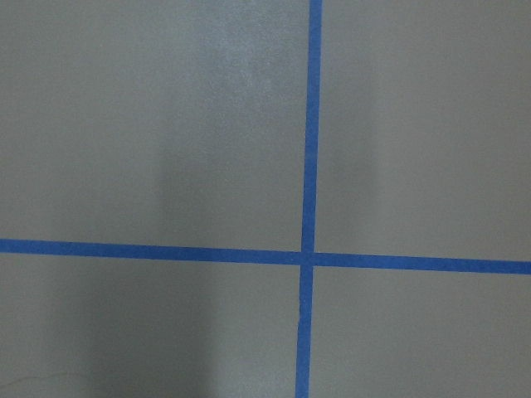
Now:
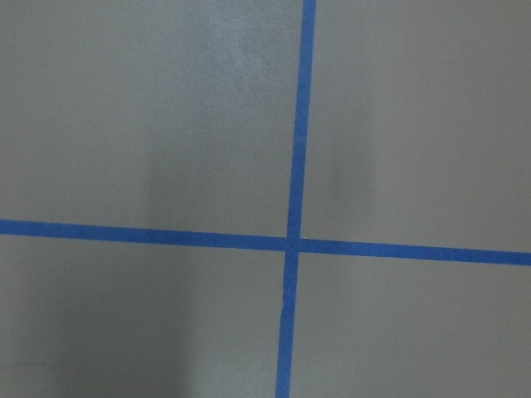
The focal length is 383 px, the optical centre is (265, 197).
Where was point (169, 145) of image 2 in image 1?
[187, 166]
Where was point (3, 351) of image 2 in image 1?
[39, 363]
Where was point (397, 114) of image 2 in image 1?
[406, 129]
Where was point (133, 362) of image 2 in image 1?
[158, 373]
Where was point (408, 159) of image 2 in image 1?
[418, 172]
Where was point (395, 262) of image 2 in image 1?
[407, 273]
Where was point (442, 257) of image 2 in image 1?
[454, 267]
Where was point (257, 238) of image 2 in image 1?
[273, 253]
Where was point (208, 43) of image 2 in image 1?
[221, 67]
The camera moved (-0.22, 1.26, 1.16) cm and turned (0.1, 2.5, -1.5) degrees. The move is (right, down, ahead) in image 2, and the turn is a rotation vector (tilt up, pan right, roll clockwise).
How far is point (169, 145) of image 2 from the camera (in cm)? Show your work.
Match in image 1: (187, 166)
Lens distortion: small
Without the rotation = (187, 166) rotated by (-0.1, -2.5, 1.5) degrees = (170, 164)
Disparity in y = 164 − 145 = 19 px
Pixels from centre = 164 − 197 = -33 px
Depth = (focal length × move down − pixels from centre × move ahead) ÷ disparity = (383 × 1.26 − (-33) × 1.16) ÷ 19 = (482.58 − (-38.28)) ÷ 19 = 520.86 ÷ 19 = 27.4 cm
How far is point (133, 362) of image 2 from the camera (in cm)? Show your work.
Match in image 1: (158, 373)
Lens distortion: small
Without the rotation = (158, 373) rotated by (-0.1, -2.5, 1.5) degrees = (135, 373)
Disparity in y = 373 − 362 = 11 px
Pixels from centre = 373 − 197 = 176 px
Depth = (focal length × move down − pixels from centre × move ahead) ÷ disparity = (383 × 1.26 − 176 × 1.16) ÷ 11 = (482.58 − 204.16) ÷ 11 = 278.42 ÷ 11 = 25.3 cm
